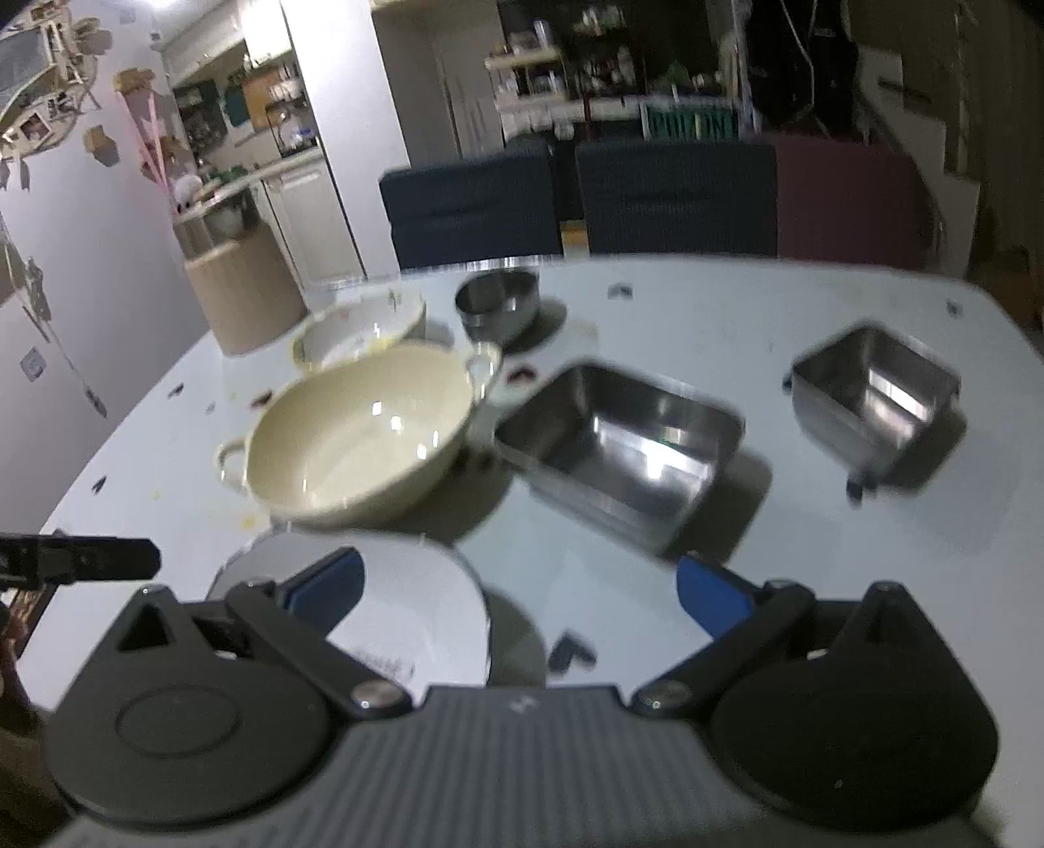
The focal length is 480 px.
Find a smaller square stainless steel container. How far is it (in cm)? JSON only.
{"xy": [632, 451], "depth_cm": 33.5}
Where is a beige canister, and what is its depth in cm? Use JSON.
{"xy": [245, 287], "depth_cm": 52.6}
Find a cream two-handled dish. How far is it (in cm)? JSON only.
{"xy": [364, 437], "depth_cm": 39.3}
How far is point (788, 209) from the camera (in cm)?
140.3
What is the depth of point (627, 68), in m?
1.51
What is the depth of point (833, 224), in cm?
139.0
